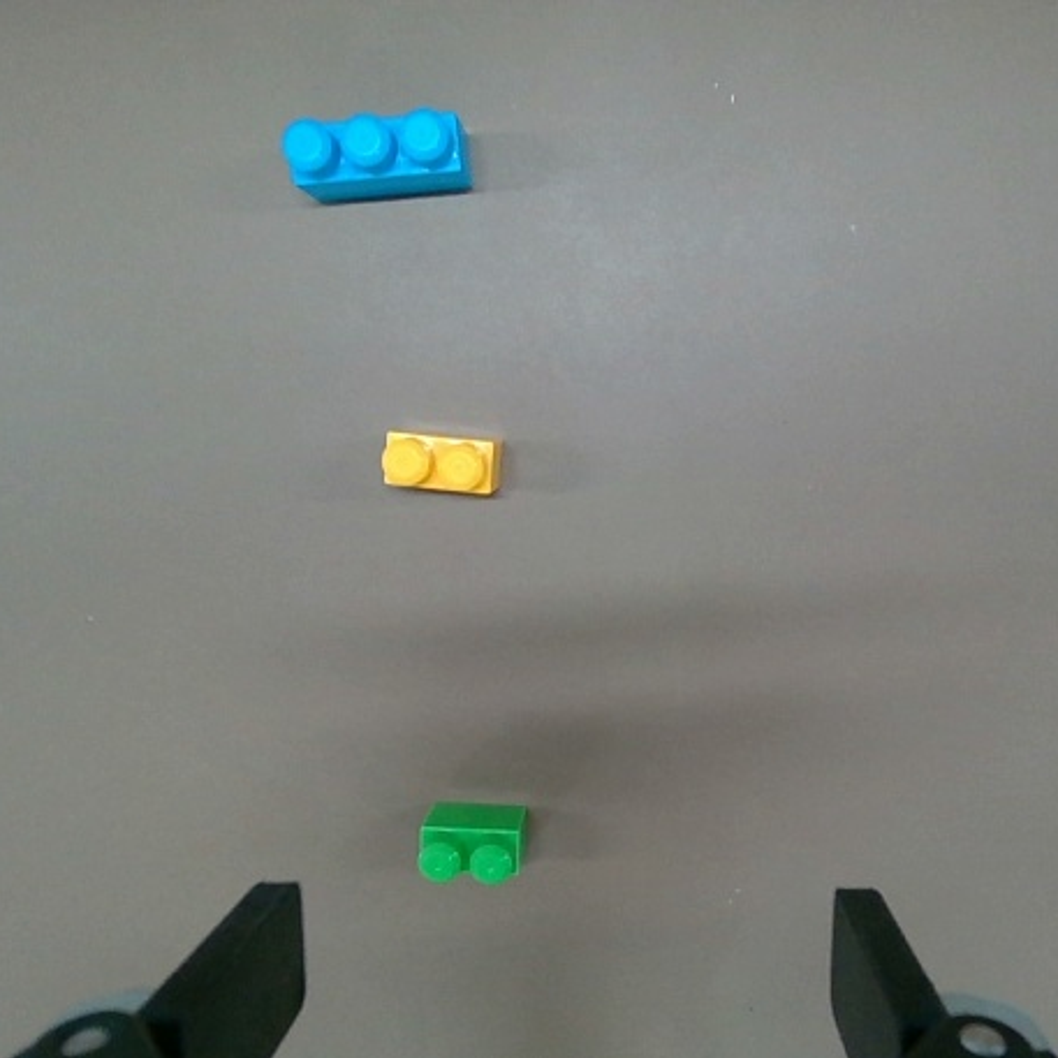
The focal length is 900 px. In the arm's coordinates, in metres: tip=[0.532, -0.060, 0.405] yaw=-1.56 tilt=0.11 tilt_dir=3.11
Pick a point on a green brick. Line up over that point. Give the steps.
Green brick: pixel (473, 843)
Going straight down, the gripper lands at: (616, 534)
Offset right in the picture ~ -0.092 m
Offset up in the picture ~ -0.185 m
Picture right, in the arm's axes = (cos(yaw), sin(yaw)) = (cos(-1.56), sin(-1.56)) = (0.011, -1.000)
Picture up, in the arm's axes = (-sin(yaw), cos(yaw)) = (1.000, 0.011)
Move = offset right * picture right + offset up * picture up = -0.092 * (0.011, -1.000) + (-0.185) * (1.000, 0.011) = (-0.186, 0.090) m
Goal = tip + move = (0.532, -0.060) + (-0.186, 0.090) = (0.346, 0.030) m
Distance to move = sqrt((-0.186)**2 + 0.090**2) = 0.207 m
Lined up before moving (within 0.02 m)? 0.207 >= 0.02, so no
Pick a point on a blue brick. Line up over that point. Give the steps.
Blue brick: pixel (373, 153)
Going straight down, the gripper lands at: (616, 534)
Offset right in the picture ~ -0.126 m
Offset up in the picture ~ 0.219 m
Picture right, in the arm's axes = (cos(yaw), sin(yaw)) = (cos(-1.56), sin(-1.56)) = (0.011, -1.000)
Picture up, in the arm's axes = (-sin(yaw), cos(yaw)) = (1.000, 0.011)
Move = offset right * picture right + offset up * picture up = -0.126 * (0.011, -1.000) + 0.219 * (1.000, 0.011) = (0.218, 0.128) m
Goal = tip + move = (0.532, -0.060) + (0.218, 0.128) = (0.750, 0.068) m
Distance to move = sqrt(0.218**2 + 0.128**2) = 0.253 m
Lined up before moving (within 0.02 m)? 0.253 >= 0.02, so no
